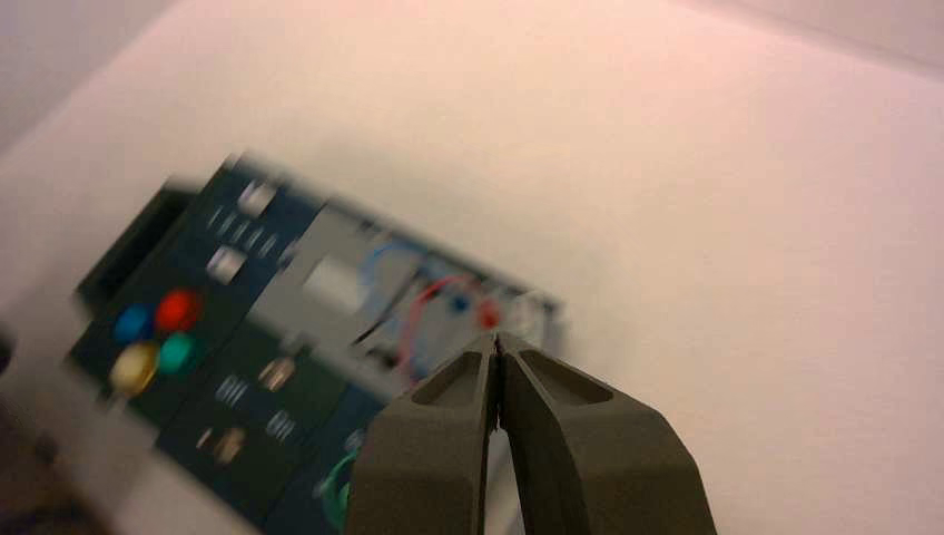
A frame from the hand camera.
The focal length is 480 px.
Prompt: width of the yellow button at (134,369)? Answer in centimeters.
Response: 3.0

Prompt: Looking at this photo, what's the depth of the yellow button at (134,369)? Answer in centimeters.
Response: 33.1

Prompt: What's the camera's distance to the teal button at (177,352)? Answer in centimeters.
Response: 33.0

